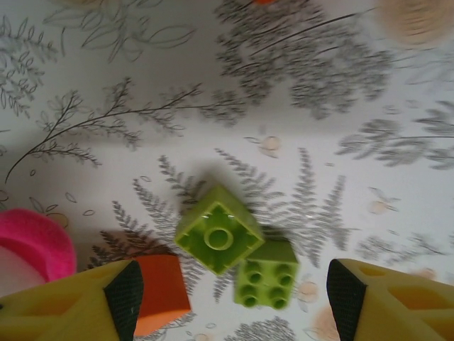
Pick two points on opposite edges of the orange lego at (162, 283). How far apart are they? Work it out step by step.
Real span: about 3.6 cm
Edge pixels: (162, 326), (163, 255)
Span in the image = sqrt((163 - 162)^2 + (326 - 255)^2) = 71 px
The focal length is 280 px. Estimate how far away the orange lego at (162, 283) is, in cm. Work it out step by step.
Depth = focal length * real span / span in the image = 280 * 3.6 / 71 = 14.2 cm
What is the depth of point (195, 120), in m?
0.135
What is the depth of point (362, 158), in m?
0.145
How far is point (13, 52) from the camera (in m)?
0.122
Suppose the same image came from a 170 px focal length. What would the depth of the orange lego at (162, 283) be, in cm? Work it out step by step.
Depth = focal length * real span / span in the image = 170 * 3.6 / 71 = 8.6 cm
